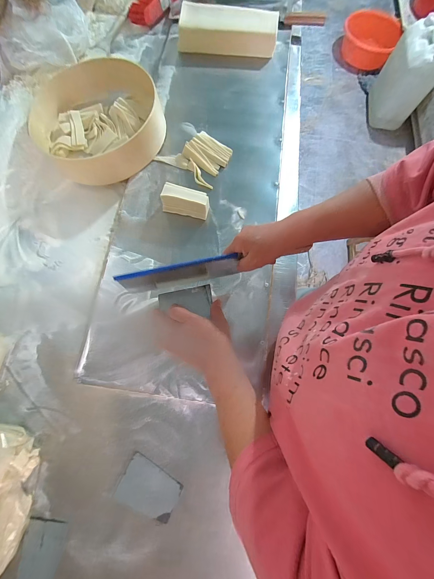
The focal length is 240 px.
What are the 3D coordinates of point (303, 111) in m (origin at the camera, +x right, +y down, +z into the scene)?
(0.682, -1.395, 1.920)

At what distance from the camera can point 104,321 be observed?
1.604 ft

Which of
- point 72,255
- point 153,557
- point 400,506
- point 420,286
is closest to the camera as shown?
point 400,506

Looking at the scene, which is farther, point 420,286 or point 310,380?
point 310,380

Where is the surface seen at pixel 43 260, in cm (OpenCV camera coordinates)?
(-38.4, -6.5, 54.2)

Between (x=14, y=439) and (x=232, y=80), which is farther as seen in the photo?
(x=232, y=80)

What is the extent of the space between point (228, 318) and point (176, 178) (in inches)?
13.89

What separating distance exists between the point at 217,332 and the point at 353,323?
8.23 inches

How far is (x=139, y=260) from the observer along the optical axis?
1.715ft

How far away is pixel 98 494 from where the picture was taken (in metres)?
0.42

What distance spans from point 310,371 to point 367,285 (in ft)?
0.31

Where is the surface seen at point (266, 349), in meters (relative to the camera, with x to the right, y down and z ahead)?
(0.095, 0.115, 0.468)

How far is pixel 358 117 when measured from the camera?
1987mm

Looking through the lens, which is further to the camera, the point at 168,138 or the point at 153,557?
the point at 168,138

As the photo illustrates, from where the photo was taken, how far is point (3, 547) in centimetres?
38.3

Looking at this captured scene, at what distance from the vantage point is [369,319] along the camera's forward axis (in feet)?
0.67

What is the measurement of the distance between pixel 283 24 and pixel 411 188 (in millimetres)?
851

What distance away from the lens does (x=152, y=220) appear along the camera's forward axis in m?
0.55

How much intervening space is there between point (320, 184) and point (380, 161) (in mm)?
548

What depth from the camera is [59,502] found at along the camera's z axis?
42.1 cm

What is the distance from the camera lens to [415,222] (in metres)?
0.23

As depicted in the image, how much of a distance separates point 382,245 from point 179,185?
0.46 m

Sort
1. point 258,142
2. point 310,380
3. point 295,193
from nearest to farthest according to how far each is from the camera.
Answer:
point 310,380
point 258,142
point 295,193
